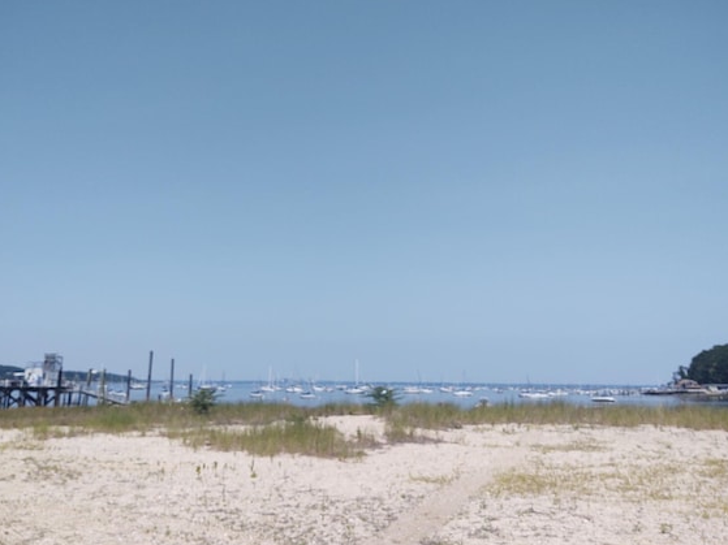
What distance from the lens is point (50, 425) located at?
2360cm

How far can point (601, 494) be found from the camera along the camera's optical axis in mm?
11814

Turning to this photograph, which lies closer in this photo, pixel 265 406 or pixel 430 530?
pixel 430 530

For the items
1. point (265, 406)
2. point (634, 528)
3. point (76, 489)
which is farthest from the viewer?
point (265, 406)

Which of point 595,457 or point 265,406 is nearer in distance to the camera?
point 595,457

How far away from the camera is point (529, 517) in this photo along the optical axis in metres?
10.0

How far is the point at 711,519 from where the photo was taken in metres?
9.90

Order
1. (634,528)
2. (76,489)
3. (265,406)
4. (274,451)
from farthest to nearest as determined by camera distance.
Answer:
(265,406) > (274,451) > (76,489) > (634,528)

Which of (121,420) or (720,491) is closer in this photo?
(720,491)

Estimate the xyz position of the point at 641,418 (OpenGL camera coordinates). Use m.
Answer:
(10.47, -5.53, -26.03)

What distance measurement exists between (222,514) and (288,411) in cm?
1786

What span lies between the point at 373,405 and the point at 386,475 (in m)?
14.8

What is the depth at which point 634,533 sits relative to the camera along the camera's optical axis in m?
9.03

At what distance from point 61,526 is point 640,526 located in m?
7.92

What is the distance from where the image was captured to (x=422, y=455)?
16.8 meters

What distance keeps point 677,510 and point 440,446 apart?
857 centimetres

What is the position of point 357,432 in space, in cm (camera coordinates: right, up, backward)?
(-20, -472, -2003)

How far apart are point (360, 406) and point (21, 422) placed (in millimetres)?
13267

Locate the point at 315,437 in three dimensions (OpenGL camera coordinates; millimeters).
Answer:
(-1277, -4385, -17980)

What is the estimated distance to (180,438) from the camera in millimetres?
19678

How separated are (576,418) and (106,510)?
20410 mm

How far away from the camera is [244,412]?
89.2 feet

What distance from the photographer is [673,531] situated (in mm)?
9181
